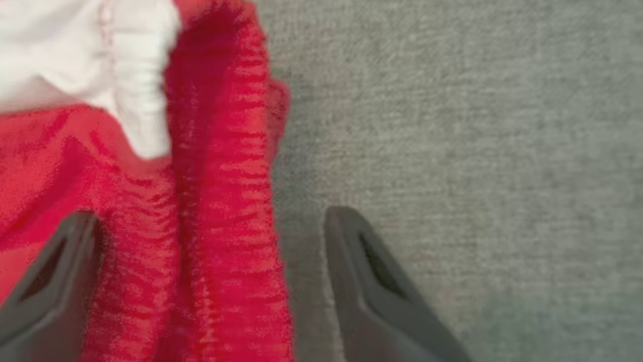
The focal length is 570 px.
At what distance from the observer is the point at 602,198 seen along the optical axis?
0.338 ft

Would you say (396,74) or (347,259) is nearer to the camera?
(347,259)

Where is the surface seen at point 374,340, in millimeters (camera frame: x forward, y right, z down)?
(82, 7, 22)

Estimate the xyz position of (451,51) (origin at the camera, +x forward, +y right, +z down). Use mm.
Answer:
(113, 23, -24)

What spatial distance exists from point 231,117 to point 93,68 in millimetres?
28

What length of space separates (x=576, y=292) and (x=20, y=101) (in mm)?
105

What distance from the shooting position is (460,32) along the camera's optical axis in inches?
4.45

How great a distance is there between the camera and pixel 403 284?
0.294 ft

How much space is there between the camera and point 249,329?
0.318 feet

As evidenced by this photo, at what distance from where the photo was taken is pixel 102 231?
9.9 cm

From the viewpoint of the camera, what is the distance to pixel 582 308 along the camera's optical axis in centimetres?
10.0

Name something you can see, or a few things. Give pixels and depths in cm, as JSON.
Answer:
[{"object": "waistband", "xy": [237, 148], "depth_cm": 9.8}]

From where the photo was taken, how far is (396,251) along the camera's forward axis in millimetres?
106

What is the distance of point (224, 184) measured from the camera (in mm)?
99
